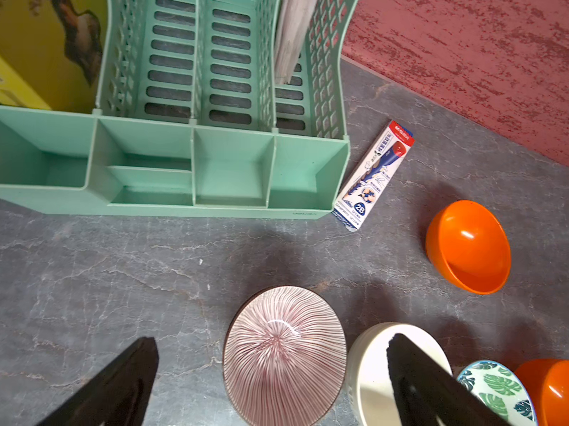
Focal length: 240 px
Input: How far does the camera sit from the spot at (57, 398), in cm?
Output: about 21.5 cm
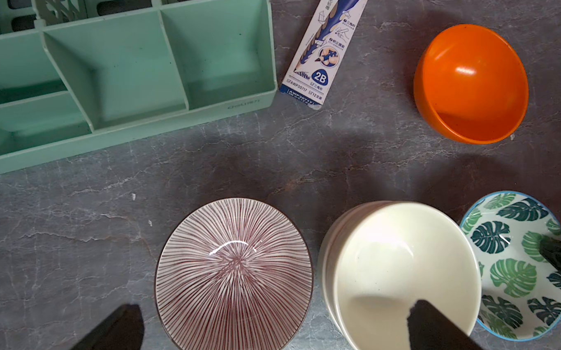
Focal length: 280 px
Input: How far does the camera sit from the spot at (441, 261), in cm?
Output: about 23.4 cm
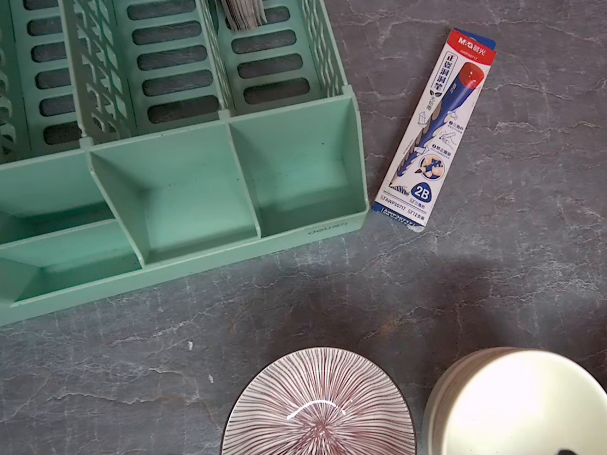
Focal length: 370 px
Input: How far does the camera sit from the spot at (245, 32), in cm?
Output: about 36.4 cm
